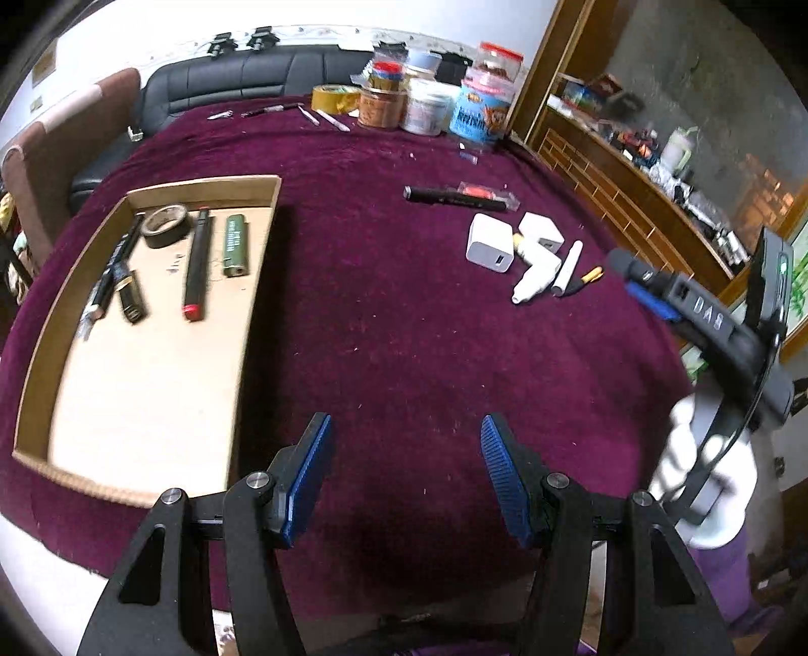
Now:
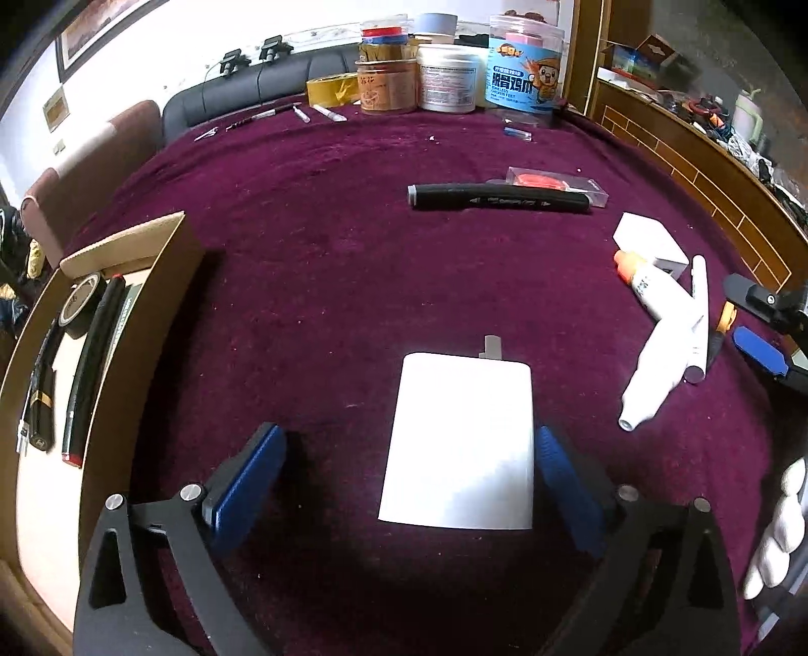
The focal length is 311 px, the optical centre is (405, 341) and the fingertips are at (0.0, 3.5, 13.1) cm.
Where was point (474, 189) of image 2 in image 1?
[441, 194]
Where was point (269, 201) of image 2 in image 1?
[314, 180]
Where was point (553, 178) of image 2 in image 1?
[486, 190]
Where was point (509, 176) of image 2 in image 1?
[460, 187]
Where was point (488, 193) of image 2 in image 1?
[449, 196]
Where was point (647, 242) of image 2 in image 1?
[538, 230]
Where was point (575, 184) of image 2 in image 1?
[500, 195]
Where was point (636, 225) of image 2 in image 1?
[532, 220]
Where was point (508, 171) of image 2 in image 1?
[460, 183]
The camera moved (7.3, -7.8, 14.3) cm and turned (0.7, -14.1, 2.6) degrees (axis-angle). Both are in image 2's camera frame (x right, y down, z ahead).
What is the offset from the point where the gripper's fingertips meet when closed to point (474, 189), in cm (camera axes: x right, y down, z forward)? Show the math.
Match in image 1: (441, 194)
Lens distortion: too large to triangulate
Depth by eye ≈ 18.9 cm
Right of the camera ≈ 4.7 cm
Down from the camera ≈ -10.3 cm
From the fingertips = (right, down, depth) - fingertips = (4.7, -10.3, 18.9) - (0.0, 3.5, 13.1) = (4.7, -13.8, 5.8) cm
Would closing now pinch that exact spot? no
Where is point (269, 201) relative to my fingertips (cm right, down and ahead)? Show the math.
Match in image 1: (314, 180)
Lens distortion: large, but it has little effect on this depth
Corrected for the turn = (314, 180) rotated by (-0.7, 14.1, -2.6) degrees = (387, 194)
Shift in x = 387 - 269 = 118 px
Pixels from centre = 387 - 405 = -18 px
Depth = (focal length × move right - pixels from centre × move ahead) / shift = (311 × 7.3 - (-18) × 14.3) / 118 = (2270.3 - (-257.4)) / 118 = 2527.7 / 118 = 21.4 cm
Right of the camera ≈ -10.9 cm
Down from the camera ≈ -11.3 cm
From the fingertips = (right, down, depth) - fingertips = (-10.9, -11.3, 21.4) - (0.0, 3.5, 13.1) = (-10.9, -14.8, 8.3) cm
Would closing now pinch that exact spot? no
